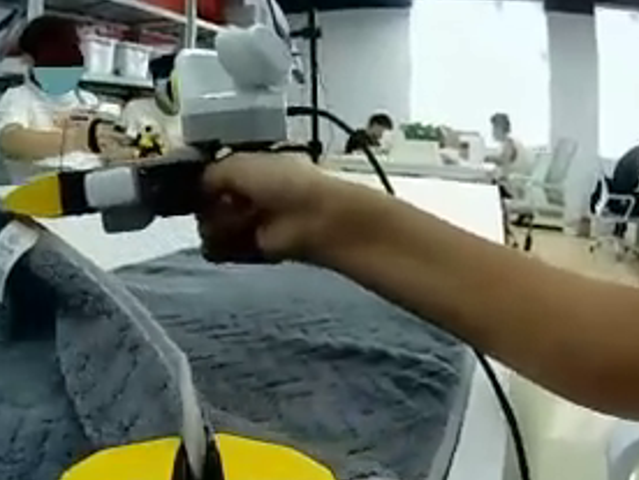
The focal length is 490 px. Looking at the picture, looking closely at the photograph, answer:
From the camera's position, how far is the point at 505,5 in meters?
5.035

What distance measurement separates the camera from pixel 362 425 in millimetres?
223

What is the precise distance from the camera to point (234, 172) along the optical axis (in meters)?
0.248

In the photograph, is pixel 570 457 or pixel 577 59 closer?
pixel 570 457

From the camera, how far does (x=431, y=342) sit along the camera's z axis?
32.0 centimetres

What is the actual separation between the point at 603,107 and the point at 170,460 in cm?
602.5

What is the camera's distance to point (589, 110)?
495.3 cm

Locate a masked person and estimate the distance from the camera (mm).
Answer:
[52,107], 1478 mm

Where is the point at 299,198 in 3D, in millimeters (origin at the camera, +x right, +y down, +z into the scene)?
(-10, -21, 251)

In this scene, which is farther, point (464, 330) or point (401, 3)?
point (401, 3)

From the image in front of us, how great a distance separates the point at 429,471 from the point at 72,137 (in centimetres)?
149.9

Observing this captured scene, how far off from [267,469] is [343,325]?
247 mm

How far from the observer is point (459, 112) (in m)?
5.352

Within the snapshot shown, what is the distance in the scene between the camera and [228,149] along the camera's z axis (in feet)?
0.836

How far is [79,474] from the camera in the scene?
8.1 centimetres

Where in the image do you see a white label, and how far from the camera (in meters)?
(5,258), 0.226 meters

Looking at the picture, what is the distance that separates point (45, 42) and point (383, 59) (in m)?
4.620

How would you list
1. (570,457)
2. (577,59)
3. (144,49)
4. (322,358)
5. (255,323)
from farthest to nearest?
(577,59)
(144,49)
(570,457)
(255,323)
(322,358)

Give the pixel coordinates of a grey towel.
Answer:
(241, 362)

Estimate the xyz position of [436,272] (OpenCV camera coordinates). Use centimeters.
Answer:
(6.2, 1.7, 25.3)
